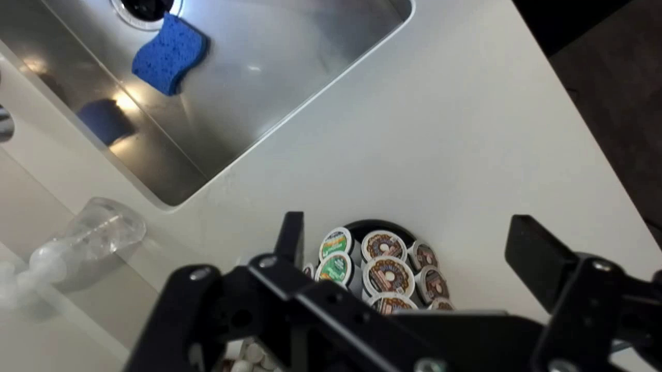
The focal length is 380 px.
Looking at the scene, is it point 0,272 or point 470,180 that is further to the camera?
point 470,180

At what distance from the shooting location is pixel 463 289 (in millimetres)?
534

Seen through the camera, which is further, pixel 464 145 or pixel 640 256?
pixel 640 256

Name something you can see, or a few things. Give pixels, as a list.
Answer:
- clear pump bottle (98, 232)

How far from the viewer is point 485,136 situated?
45.7 cm

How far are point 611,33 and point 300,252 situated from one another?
1.429 m

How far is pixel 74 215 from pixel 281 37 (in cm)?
39.8

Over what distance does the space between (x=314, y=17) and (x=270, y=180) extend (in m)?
0.273

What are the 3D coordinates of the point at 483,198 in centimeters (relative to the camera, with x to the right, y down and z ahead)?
(19.2, 1.4, 48.5)

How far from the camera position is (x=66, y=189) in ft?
1.704

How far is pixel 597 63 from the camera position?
1.192 meters

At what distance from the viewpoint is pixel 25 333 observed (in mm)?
420

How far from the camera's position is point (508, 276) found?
20.48 inches

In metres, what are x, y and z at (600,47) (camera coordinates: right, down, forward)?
(0.827, -0.434, 1.178)

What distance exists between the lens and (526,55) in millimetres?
422

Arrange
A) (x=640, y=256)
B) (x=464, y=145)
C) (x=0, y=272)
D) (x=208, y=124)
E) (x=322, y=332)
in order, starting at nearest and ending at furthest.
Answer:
(x=322, y=332), (x=0, y=272), (x=464, y=145), (x=640, y=256), (x=208, y=124)

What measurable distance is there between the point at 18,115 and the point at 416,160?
513 mm

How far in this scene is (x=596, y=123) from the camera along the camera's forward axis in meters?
1.246
